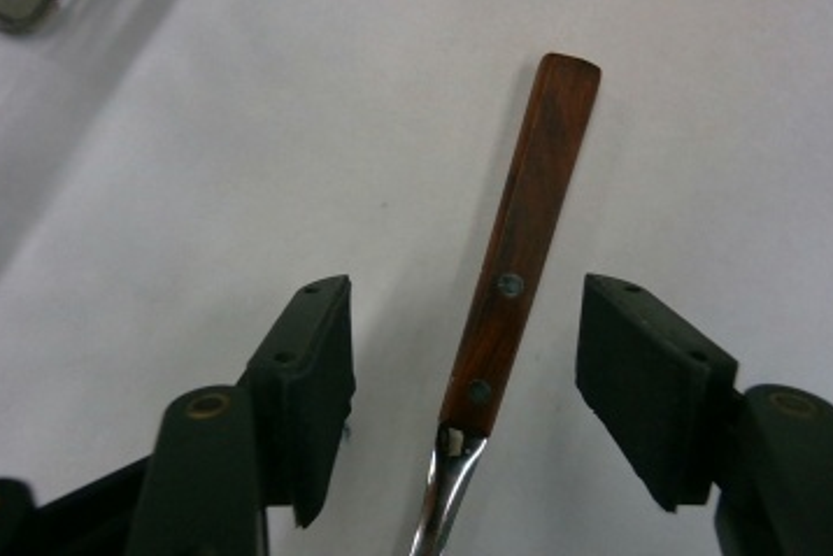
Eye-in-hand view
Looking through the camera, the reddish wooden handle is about 12.7 centimetres away.
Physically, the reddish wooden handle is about 9.6 centimetres in length.
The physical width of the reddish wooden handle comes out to 1.4 centimetres.
